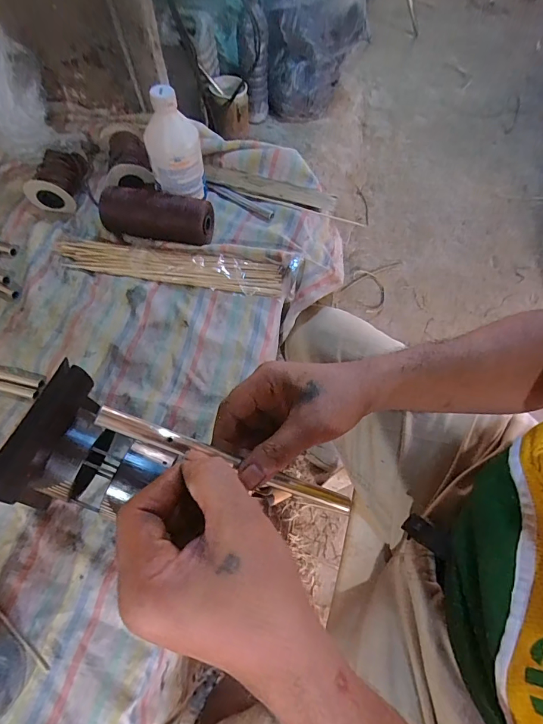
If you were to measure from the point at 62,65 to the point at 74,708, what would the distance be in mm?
774

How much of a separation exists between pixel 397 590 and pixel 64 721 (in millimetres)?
336

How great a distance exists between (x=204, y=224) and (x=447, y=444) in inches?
16.85

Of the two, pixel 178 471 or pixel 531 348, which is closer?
pixel 178 471

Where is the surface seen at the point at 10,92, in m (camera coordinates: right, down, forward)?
(-0.349, -0.360, 0.520)

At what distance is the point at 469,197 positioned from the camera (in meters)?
1.104

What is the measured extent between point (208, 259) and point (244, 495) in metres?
0.418

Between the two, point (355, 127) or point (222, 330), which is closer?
point (222, 330)

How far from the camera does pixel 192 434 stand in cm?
44.3

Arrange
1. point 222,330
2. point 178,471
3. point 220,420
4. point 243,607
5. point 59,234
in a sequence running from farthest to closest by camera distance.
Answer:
point 59,234 > point 222,330 > point 220,420 > point 178,471 > point 243,607

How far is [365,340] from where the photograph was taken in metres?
0.530

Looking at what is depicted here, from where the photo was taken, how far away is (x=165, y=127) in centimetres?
48.8

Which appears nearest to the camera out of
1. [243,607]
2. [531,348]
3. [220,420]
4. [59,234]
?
[243,607]

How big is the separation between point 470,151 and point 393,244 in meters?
0.379

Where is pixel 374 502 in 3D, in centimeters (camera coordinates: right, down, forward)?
(13.6, 18.6, 51.5)

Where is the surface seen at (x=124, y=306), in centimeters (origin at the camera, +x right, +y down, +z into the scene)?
(-19.7, -7.4, 52.1)

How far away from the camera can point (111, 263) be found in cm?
54.7

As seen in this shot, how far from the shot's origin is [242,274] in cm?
53.6

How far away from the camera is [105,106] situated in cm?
60.5

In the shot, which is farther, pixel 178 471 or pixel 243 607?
pixel 178 471

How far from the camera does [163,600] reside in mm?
169

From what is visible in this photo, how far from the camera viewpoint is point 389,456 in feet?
1.587

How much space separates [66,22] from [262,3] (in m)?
0.528
